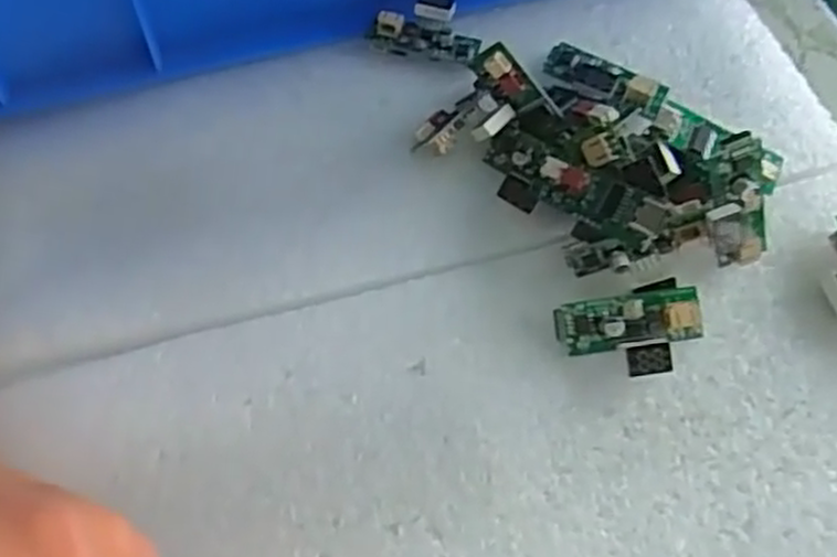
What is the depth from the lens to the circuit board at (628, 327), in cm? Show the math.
Edge pixels: (557, 339), (700, 303)
True size parallel to the image plane ~ 3.9 cm
Apparent size = sqrt((700 - 557)**2 + (339 - 303)**2) = 147 px
Focal length ~ 830 px
Depth = focal length * true size / apparent size = 830 * 3.9 / 147 = 22.0 cm
